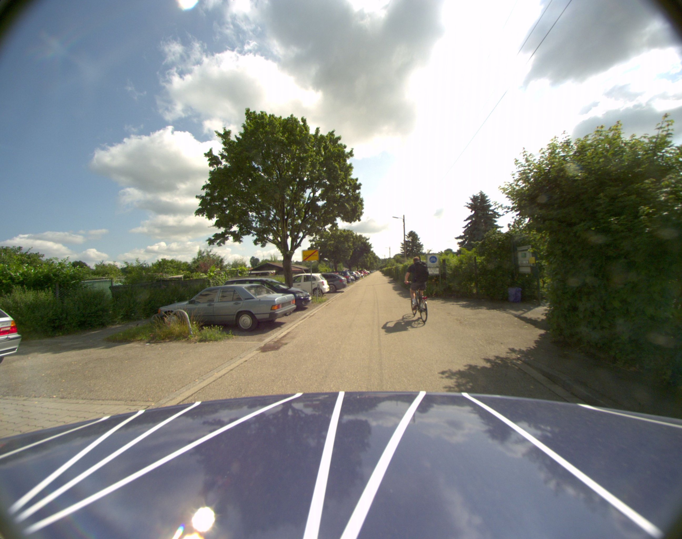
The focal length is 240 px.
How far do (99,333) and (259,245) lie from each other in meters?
9.36

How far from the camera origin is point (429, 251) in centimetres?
5347

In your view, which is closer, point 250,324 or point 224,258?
point 250,324

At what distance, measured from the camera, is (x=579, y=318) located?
381 centimetres

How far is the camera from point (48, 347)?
652 centimetres

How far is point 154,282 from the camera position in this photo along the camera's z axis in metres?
11.6

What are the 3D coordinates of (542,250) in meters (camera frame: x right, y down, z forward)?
(3.77, -0.41, 4.52)

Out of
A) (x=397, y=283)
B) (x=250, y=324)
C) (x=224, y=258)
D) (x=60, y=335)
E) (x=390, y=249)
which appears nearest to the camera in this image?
(x=250, y=324)

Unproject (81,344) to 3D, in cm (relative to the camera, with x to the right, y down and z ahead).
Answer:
(-730, 202, 670)

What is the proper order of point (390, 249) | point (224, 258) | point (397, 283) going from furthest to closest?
1. point (390, 249)
2. point (224, 258)
3. point (397, 283)

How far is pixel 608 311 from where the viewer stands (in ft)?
10.9

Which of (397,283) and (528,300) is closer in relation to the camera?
(528,300)

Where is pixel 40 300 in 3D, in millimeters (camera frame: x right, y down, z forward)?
(-9055, 858, 7197)

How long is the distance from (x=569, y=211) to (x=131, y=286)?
1486cm

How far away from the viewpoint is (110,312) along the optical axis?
8.65 metres

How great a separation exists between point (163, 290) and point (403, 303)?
1129 cm

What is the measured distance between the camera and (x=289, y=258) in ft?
42.8

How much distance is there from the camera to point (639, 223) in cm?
294

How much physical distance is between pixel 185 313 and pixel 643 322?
952 cm

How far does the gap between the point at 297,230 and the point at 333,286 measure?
4.68 meters

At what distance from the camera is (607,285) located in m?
3.38

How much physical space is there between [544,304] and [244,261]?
90.8 ft

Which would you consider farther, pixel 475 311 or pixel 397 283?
pixel 397 283
